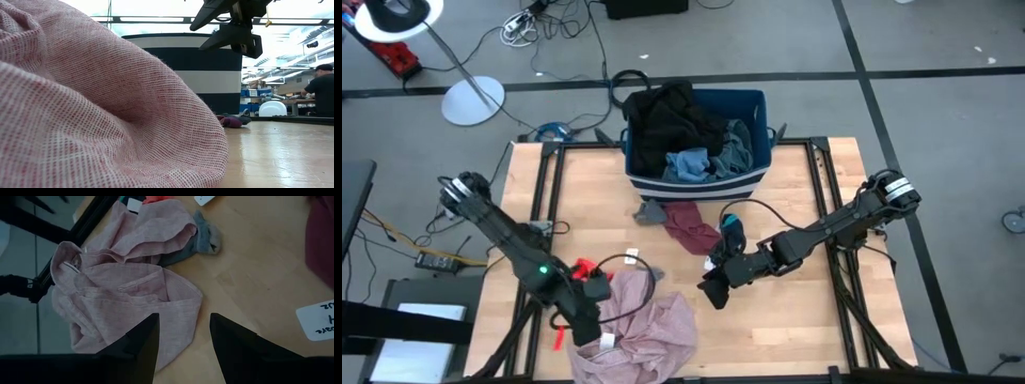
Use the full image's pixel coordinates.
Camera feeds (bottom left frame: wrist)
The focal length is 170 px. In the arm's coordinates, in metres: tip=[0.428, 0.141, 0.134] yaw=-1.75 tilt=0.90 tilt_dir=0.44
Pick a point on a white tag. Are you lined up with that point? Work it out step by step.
White tag: at (318, 318)
Where the gripper would land, going straight down: (238, 334)
Gap right in the picture ≈ 0.080 m
Gap up in the picture ≈ 0.011 m
Picture right, in the arm's axes = (cos(yaw), sin(yaw)) = (cos(-1.75), sin(-1.75)) = (-0.178, -0.984)
Picture up, in the arm's axes = (-sin(yaw), cos(yaw)) = (0.984, -0.178)
Move = gap right × picture right + gap up × picture up = 0.080 × (-0.178, -0.984) + 0.011 × (0.984, -0.178) = (-0.003, -0.081) m
Goal = tip + move = (0.428, 0.141) + (-0.003, -0.081) = (0.425, 0.060) m
Distance to move = √((-0.003)² + (-0.081)²) = 0.081 m
Lined up (within 0.02 m)? 0.081 ≥ 0.02, so no
